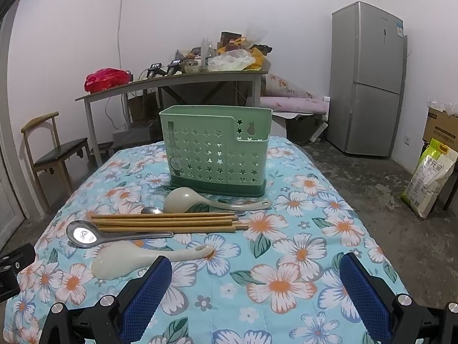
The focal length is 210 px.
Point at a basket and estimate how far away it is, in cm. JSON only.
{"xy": [216, 152], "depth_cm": 31.2}
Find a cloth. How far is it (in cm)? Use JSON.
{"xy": [290, 234], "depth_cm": 27.5}
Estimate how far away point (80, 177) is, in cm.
141.8
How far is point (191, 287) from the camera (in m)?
0.20
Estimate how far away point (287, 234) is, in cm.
27.5
